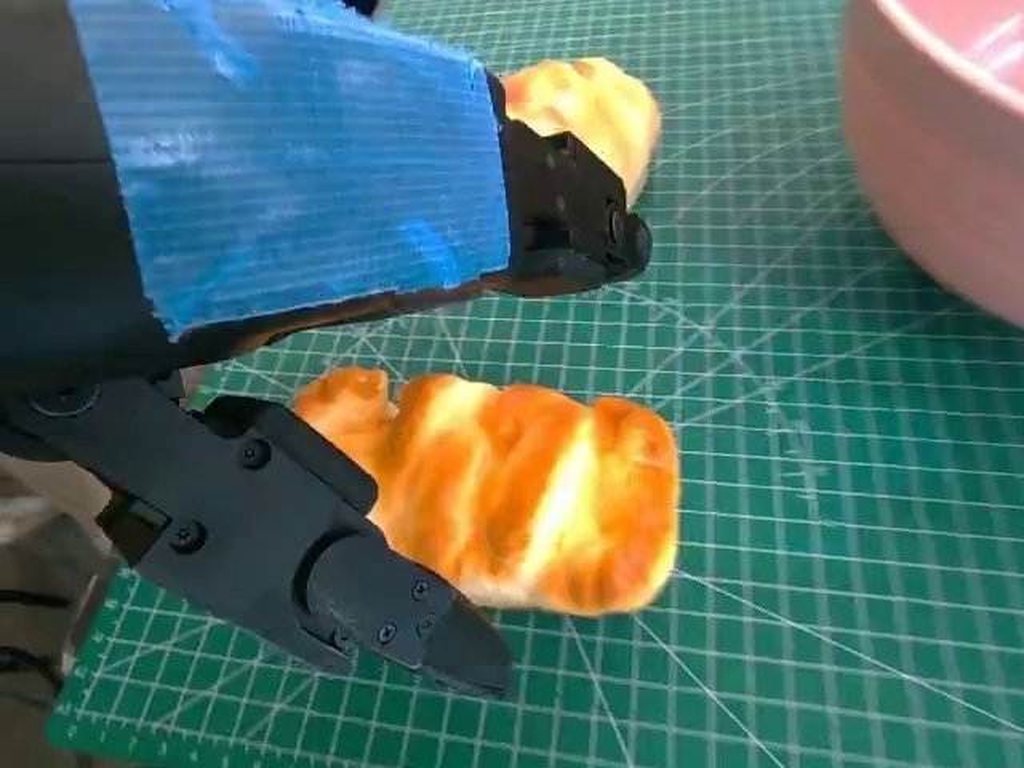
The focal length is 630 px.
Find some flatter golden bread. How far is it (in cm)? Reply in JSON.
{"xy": [512, 488], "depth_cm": 14.7}
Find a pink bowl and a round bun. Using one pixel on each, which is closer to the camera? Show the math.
Pink bowl: at (944, 144), depth ~ 14.5 cm
Round bun: at (584, 112), depth ~ 21.7 cm
Compare the depths: 14.5 < 21.7
Closer: pink bowl
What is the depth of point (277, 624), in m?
0.083
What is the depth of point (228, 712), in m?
0.170
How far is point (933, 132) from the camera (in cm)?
14.6
